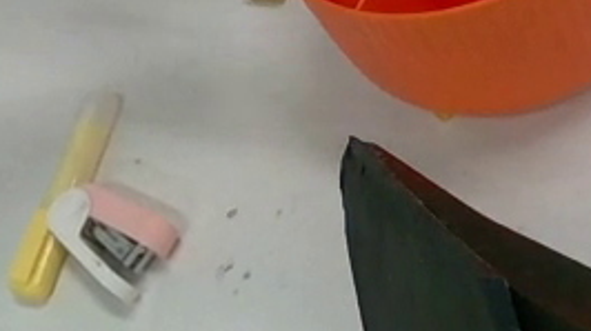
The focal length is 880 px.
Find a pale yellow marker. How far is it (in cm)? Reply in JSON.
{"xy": [41, 256], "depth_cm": 44.2}
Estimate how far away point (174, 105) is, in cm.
46.9
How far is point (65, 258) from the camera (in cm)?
44.8
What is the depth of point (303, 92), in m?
0.430
